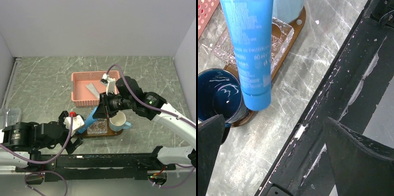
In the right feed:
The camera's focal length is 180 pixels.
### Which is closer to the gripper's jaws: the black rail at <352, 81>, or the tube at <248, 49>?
tube

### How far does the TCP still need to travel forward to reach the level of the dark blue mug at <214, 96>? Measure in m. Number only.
0.140

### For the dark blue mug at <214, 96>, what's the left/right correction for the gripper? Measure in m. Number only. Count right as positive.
-0.124

